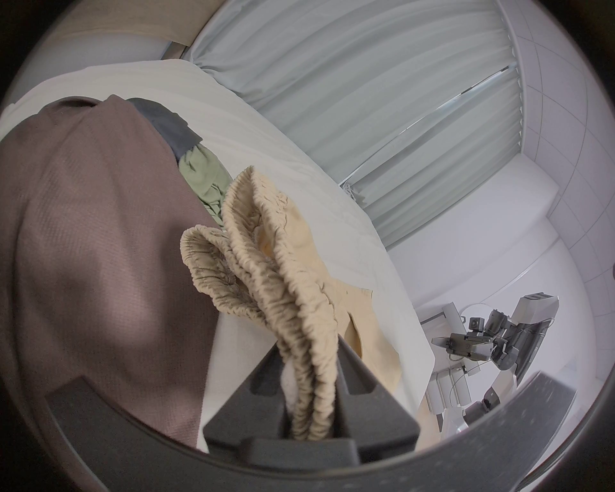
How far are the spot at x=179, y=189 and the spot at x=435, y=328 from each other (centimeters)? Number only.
291.1
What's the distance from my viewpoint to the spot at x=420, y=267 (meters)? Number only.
1.914
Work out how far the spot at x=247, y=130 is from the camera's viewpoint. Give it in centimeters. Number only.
48.0
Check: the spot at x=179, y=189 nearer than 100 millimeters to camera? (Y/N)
N
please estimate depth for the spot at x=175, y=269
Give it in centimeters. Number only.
11.6
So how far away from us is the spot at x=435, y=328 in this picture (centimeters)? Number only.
187.0
